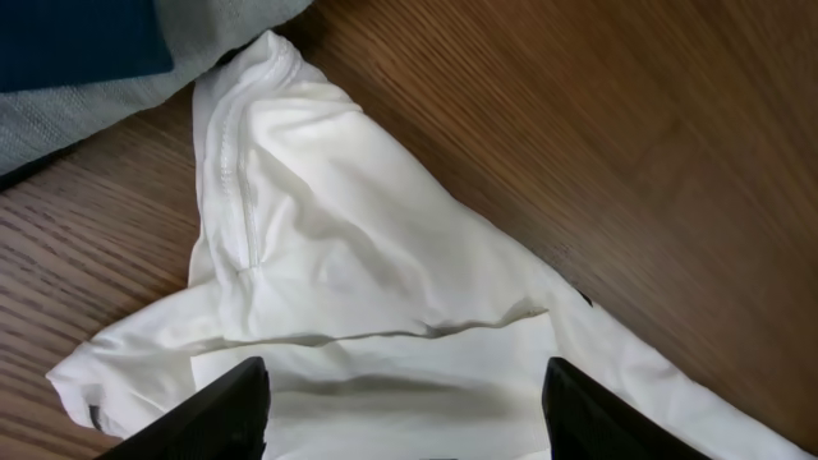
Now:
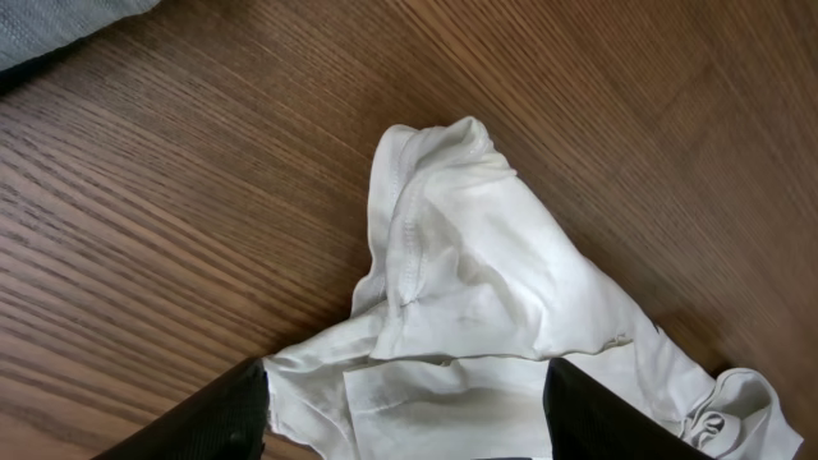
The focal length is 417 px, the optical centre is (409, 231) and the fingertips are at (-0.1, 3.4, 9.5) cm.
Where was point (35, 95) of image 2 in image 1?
[56, 174]
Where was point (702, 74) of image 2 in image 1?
[671, 128]
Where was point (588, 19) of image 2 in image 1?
[559, 84]
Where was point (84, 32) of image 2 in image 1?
[105, 125]
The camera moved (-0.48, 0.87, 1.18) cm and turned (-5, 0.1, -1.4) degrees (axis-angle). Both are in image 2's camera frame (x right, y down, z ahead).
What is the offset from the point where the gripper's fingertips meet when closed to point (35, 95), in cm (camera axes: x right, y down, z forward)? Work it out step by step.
Match in image 1: (56, 174)
Lens distortion: small, but the parallax is too slight for a reliable depth
Estimated depth ≈ 14.1 cm
Right of the camera ≈ -12.9 cm
Down from the camera ≈ -4.7 cm
From the fingertips = (right, down, depth) − fingertips = (-12.9, -4.7, 14.1) − (-0.1, 3.4, 9.5) = (-12.8, -8.1, 4.6) cm
Between the fingers? no
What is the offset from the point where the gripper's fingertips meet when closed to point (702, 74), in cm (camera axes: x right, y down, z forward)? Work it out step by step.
Match in image 1: (671, 128)
Lens distortion: small
With the camera's turn undone = (671, 128) rotated by (5, -0.1, 1.4) degrees = (680, 95)
Disparity in x = 680 − 702 = -22 px
Pixels from centre = 680 − 409 = 271 px
Depth = (focal length × move right − pixels from centre × move ahead) ÷ disparity = (417 × (-0.48) − 271 × 1.18) ÷ (-22) = (-200.16 − 319.78) ÷ (-22) = -519.94 ÷ (-22) = 23.6 cm
Right of the camera ≈ 16.8 cm
Down from the camera ≈ -9.0 cm
From the fingertips = (right, down, depth) − fingertips = (16.8, -9.0, 23.6) − (-0.1, 3.4, 9.5) = (16.9, -12.4, 14.1) cm
Between the fingers? no
